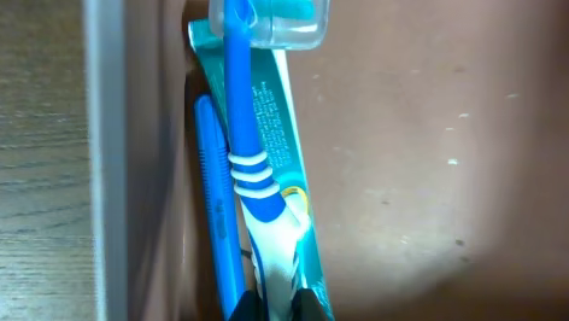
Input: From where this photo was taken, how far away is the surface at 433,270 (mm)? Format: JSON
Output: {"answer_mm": 175}
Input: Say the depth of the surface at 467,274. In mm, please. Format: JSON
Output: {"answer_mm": 178}
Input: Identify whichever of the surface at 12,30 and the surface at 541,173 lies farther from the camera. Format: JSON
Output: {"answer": "surface at 541,173"}
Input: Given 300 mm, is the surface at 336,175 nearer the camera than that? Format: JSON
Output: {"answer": true}
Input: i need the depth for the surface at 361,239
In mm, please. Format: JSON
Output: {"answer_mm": 168}
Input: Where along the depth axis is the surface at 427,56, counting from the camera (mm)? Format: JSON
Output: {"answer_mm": 153}
